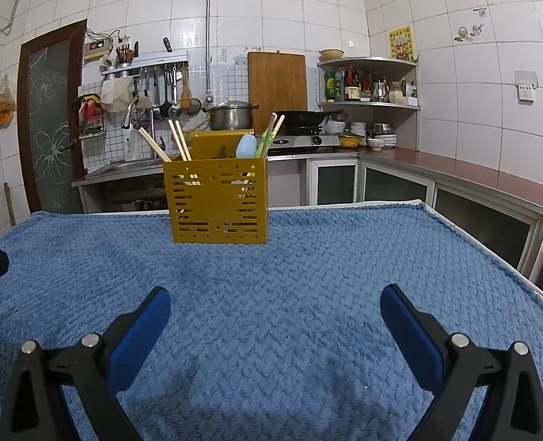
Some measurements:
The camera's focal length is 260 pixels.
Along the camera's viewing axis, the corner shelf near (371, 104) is 1456mm out.
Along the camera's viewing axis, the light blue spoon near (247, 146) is 389mm out.
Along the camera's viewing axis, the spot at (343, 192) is 1416mm out.
